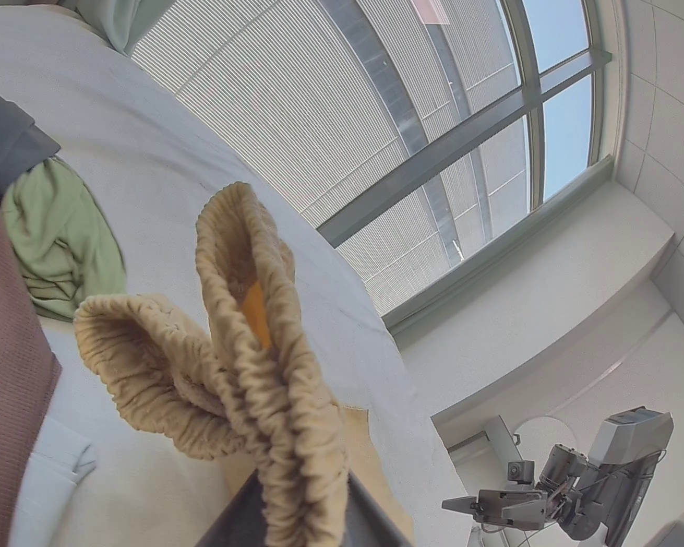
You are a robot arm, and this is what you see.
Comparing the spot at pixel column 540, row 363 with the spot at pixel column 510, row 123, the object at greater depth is the spot at pixel column 540, row 363.
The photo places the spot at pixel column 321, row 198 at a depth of 1502 millimetres.
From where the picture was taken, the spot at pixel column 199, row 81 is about 852 millimetres away.
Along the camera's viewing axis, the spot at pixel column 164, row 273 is 247 millimetres out.
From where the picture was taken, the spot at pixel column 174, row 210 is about 329 millimetres away.
